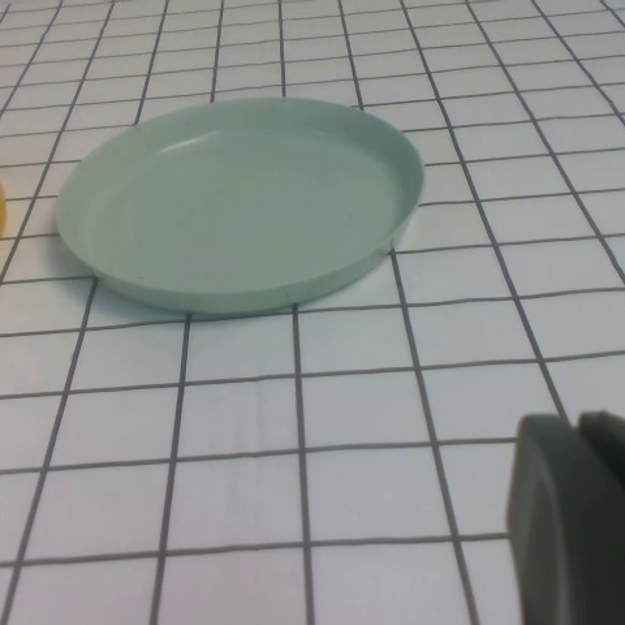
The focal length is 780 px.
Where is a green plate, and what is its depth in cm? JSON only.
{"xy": [238, 202], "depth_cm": 41.6}
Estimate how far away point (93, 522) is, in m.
0.269
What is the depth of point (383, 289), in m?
0.358
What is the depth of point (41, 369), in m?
0.331
